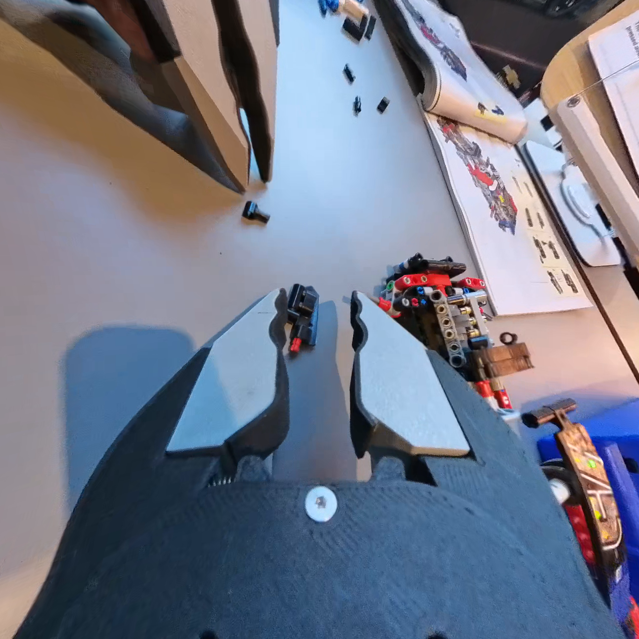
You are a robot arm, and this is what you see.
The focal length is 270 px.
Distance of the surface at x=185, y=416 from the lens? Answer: I'd estimate 2.7 inches.
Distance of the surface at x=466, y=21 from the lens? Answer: I'd estimate 17.8 inches.
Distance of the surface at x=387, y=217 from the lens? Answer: I'd estimate 8.9 inches.
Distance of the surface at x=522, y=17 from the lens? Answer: I'd estimate 15.8 inches.
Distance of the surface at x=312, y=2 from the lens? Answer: I'd estimate 10.9 inches.
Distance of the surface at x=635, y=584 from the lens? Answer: I'd estimate 6.4 inches.
